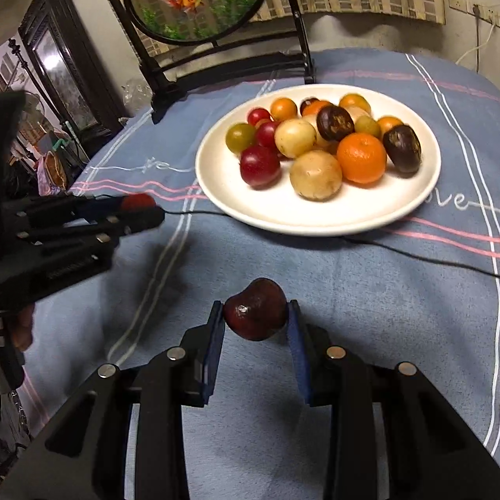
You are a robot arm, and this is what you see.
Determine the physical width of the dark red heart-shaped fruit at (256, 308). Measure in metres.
approximately 0.033 m
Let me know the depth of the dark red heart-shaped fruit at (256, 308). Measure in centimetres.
approximately 11.3 cm
